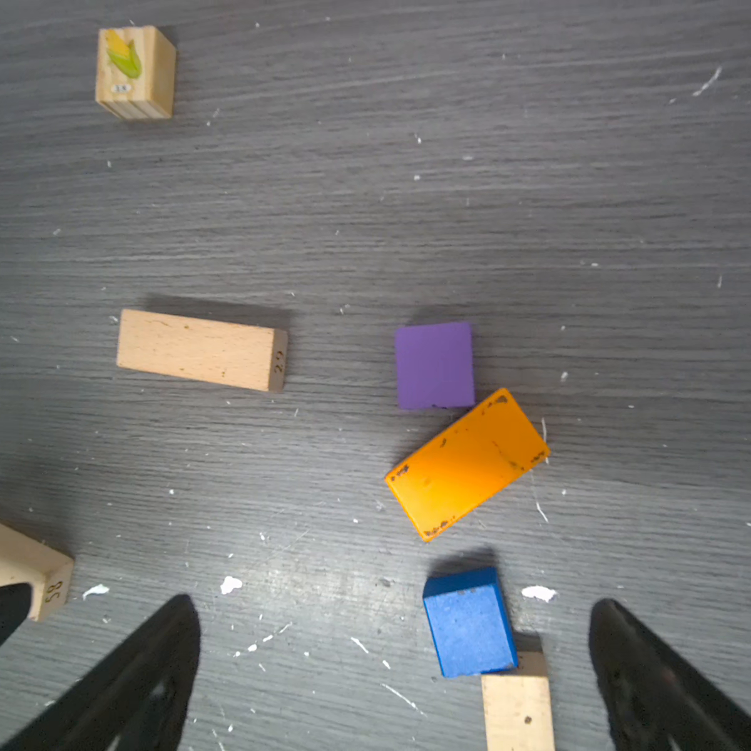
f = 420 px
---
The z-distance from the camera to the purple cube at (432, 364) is 6.3 inches.
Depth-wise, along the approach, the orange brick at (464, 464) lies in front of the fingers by 2.6 inches.
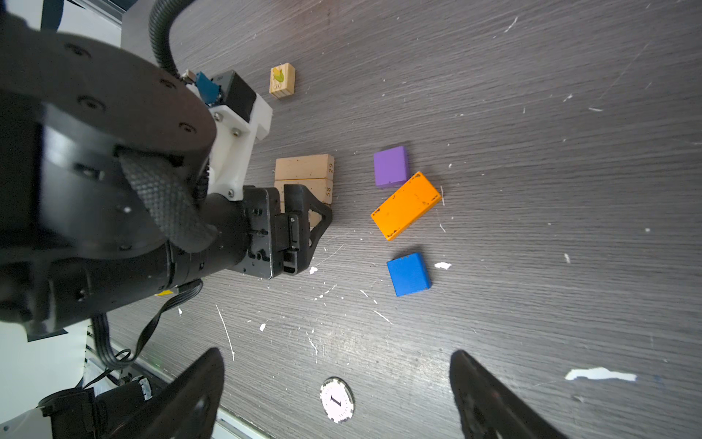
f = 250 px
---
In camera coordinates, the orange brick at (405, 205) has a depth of 8.6 inches.
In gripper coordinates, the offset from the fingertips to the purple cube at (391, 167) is 2.1 inches to the right, 1.1 inches up and 6.3 inches forward.
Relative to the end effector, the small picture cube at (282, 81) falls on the left.
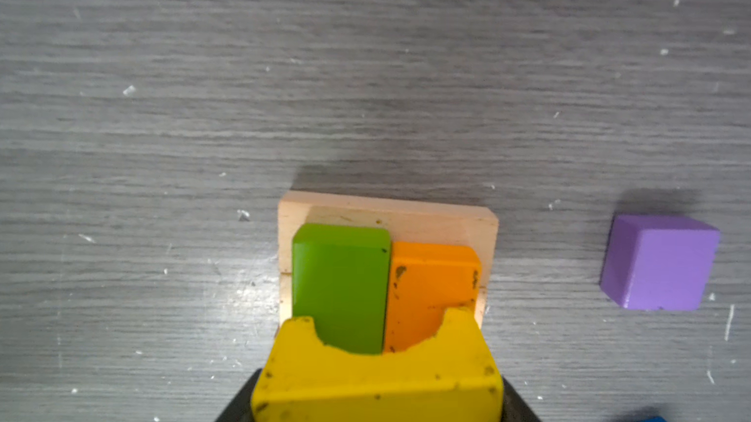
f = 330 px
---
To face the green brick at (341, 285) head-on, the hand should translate 0.6 inches to the left and 0.8 inches up.
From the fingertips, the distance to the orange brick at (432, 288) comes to 1.2 inches.
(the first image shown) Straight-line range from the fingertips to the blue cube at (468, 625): 3.2 inches.
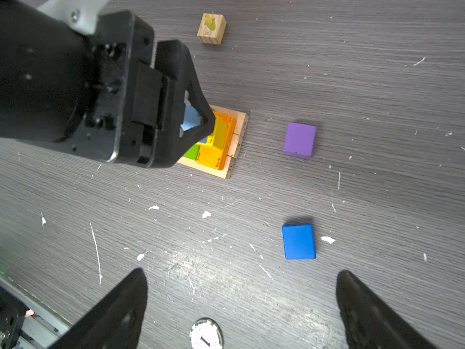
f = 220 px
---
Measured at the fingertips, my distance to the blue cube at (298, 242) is 5.4 inches.
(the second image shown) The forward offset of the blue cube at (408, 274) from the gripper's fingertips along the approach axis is 4.3 inches.
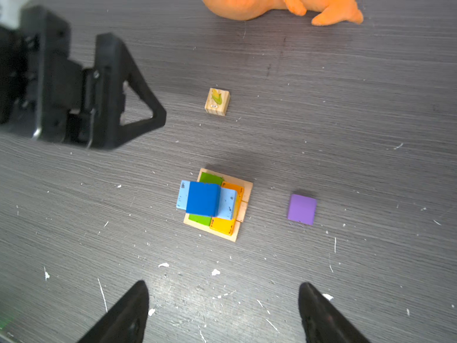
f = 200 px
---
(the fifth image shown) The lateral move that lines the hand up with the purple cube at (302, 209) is 3.8 inches to the right.
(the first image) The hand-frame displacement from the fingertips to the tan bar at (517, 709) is 1.9 inches to the right, 3.4 inches down and 1.1 inches forward.
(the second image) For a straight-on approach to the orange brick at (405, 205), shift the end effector 2.5 inches to the right and 0.1 inches up.
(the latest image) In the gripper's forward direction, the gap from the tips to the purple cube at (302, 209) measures 5.3 inches.
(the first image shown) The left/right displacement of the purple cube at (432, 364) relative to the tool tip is 0.6 inches to the right.
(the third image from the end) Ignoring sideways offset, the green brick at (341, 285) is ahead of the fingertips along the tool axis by 0.7 inches.
